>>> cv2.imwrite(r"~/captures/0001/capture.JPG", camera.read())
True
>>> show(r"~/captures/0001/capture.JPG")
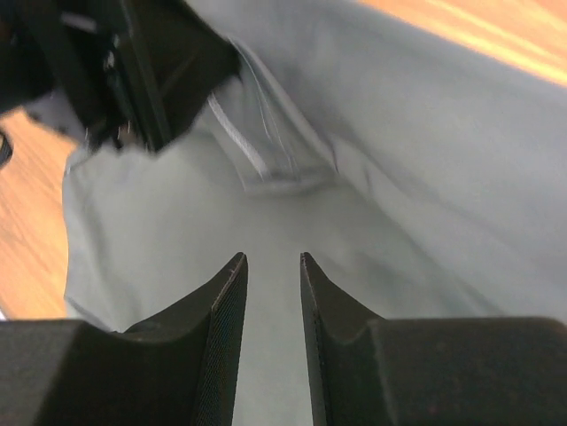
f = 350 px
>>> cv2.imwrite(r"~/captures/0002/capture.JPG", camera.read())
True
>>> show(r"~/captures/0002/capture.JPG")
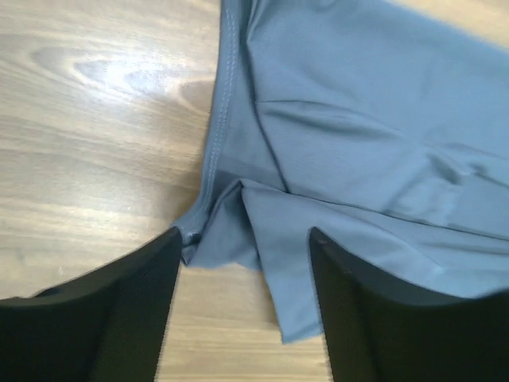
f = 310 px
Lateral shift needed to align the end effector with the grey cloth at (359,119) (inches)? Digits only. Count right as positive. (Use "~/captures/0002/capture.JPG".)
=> +3.3
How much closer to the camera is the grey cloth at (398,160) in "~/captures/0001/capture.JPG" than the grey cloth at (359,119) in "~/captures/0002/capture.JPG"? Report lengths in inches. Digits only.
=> 2.1
